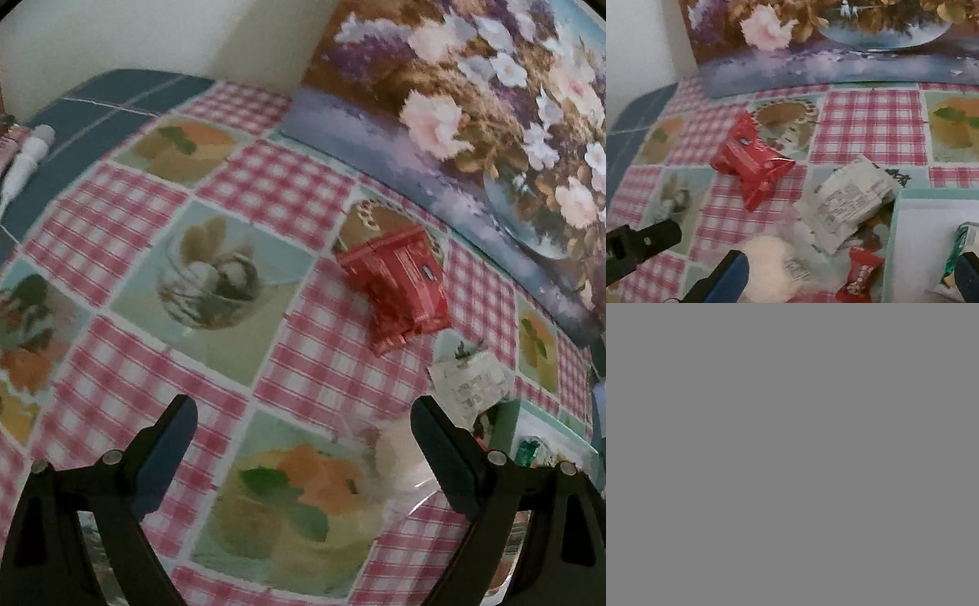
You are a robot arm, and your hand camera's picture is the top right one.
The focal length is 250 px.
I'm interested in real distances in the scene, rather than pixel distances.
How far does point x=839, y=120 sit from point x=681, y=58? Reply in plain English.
44.4 cm or so.
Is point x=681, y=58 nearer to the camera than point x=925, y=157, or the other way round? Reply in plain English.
Point x=925, y=157 sits closer.
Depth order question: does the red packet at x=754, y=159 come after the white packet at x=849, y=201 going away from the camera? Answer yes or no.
Yes
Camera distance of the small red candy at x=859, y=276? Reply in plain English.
I'd estimate 16.3 cm.
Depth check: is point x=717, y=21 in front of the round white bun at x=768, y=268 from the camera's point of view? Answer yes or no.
No
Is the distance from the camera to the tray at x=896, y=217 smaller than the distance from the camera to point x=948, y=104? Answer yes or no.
Yes
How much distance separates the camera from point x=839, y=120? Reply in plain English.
It's about 29.2 cm away.
